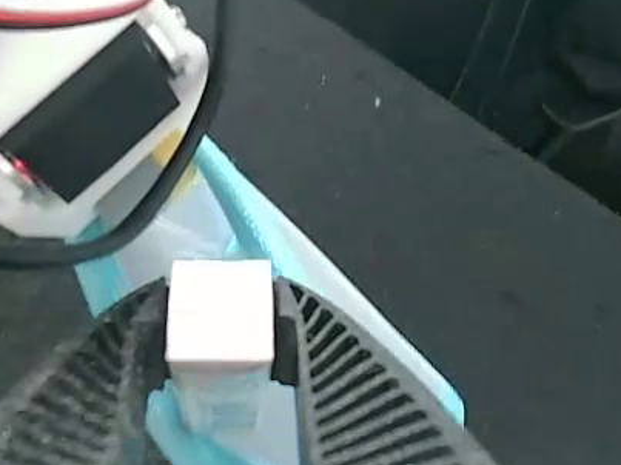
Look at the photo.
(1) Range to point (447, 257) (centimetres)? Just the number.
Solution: 37.7
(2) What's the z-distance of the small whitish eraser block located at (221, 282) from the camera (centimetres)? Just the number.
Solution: 12.4
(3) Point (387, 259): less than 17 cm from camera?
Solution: No
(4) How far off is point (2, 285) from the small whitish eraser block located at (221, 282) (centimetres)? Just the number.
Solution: 20.1
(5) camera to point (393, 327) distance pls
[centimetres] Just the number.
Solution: 34.0
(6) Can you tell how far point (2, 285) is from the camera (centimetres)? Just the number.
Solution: 29.0
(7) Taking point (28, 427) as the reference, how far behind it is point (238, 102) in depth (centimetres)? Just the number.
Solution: 31.5
